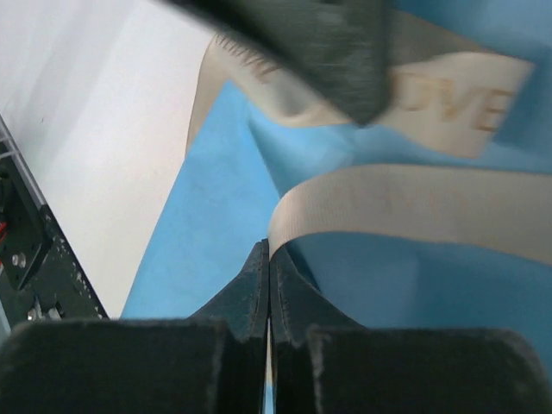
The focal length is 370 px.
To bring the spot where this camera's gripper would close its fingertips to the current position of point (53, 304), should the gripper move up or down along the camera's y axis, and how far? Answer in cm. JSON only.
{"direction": "down", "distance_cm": 7.1}

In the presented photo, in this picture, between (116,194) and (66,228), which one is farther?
(66,228)

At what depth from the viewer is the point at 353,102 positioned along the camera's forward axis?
0.104 m

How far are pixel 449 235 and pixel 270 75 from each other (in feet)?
0.280

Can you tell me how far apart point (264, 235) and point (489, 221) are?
0.093 m

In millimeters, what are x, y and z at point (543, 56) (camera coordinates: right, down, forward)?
(87, -49, 119)

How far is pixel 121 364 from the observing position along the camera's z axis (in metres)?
0.030

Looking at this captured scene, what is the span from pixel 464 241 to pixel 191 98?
0.201 metres

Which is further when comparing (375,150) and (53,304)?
(53,304)

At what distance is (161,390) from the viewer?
0.095ft

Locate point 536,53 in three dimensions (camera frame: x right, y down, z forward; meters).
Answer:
(0.085, -0.050, 0.120)

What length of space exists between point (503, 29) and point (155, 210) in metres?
0.228

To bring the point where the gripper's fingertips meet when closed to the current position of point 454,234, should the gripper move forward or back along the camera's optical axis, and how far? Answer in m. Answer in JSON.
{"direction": "back", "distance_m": 0.020}

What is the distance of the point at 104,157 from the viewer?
1.011ft

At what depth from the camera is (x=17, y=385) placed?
29mm

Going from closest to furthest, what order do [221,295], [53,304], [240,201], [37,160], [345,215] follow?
1. [221,295]
2. [345,215]
3. [240,201]
4. [53,304]
5. [37,160]

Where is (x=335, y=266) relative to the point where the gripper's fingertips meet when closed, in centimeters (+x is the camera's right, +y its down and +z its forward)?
(2.6, 0.7, 0.0)

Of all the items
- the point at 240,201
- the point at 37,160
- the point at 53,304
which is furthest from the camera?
the point at 37,160

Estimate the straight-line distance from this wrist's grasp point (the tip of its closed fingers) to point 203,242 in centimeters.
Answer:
6.0

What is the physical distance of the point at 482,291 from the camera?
12.4 cm

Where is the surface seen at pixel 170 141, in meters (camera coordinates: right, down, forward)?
(-0.076, -0.047, 0.268)

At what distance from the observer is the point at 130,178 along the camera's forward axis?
289 mm

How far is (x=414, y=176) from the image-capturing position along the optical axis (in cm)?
13.4

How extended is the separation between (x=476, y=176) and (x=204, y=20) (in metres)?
0.100

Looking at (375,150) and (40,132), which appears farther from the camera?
(40,132)

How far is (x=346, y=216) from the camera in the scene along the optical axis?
136mm

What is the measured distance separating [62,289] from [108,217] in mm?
86
